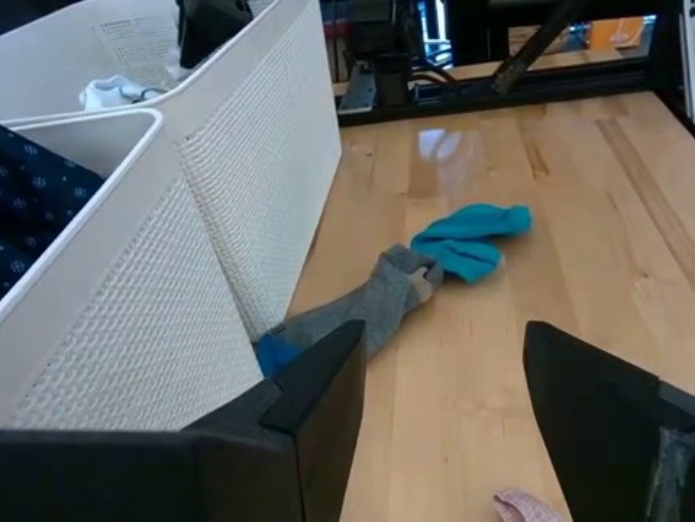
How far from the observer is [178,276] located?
0.876 ft

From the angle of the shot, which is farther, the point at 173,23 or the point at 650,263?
the point at 173,23

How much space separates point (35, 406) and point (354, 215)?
16.85 inches

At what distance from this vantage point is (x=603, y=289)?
40.4cm

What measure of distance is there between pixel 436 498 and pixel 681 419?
0.863 feet

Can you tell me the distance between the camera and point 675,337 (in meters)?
0.349

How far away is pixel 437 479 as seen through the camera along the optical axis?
29.5cm

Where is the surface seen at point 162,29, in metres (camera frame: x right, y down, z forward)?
(-0.216, -0.272, 0.574)

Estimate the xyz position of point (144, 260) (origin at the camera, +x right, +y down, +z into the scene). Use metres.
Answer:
(-0.097, 0.000, 0.235)

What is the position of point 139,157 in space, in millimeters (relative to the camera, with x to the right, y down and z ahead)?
(-98, -49, 233)

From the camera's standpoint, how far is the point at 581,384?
0.242 ft

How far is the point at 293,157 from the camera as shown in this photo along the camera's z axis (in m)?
0.469

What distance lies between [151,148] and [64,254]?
84 mm

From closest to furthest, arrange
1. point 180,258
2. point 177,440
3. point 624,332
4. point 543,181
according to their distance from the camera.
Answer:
point 177,440
point 180,258
point 624,332
point 543,181

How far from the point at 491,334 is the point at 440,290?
72 millimetres

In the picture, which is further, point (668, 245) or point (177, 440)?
point (668, 245)

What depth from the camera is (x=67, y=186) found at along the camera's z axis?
28.8 centimetres

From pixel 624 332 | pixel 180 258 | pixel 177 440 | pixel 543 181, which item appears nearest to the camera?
pixel 177 440

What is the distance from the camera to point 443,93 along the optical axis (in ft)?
2.480

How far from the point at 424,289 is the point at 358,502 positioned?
0.604 ft

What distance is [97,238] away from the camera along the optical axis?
0.655ft

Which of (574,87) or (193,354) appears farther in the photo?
(574,87)

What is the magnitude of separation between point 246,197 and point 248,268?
54mm
